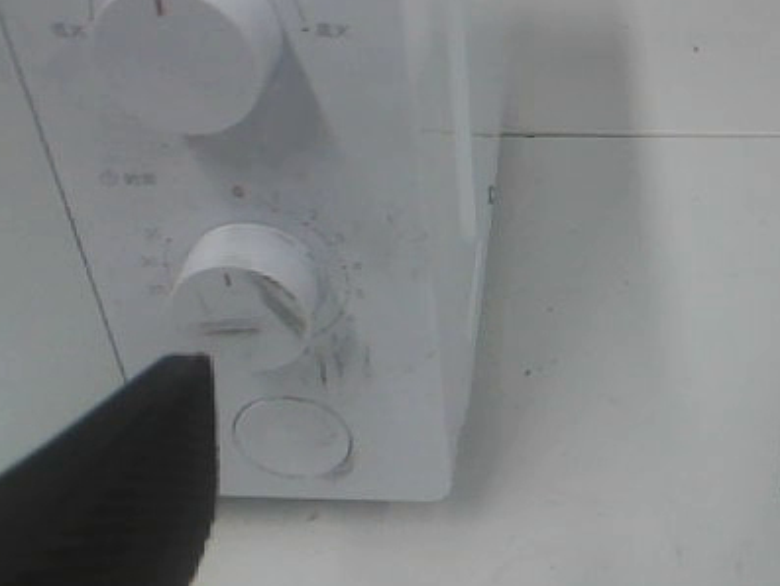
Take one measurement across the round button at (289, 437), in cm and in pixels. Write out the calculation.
Physical span: about 3.6 cm
Edge pixels: (234, 437), (350, 437)
Apparent span = 350 - 234 = 116 px
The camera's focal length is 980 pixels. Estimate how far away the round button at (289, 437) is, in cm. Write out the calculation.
Distance = focal length * physical span / apparent span = 980 * 3.6 / 116 = 30.4 cm
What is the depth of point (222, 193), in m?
0.248
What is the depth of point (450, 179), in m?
0.296
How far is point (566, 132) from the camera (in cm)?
53.7
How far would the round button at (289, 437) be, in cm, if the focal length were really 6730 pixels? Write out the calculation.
Distance = focal length * physical span / apparent span = 6730 * 3.6 / 116 = 208.9 cm
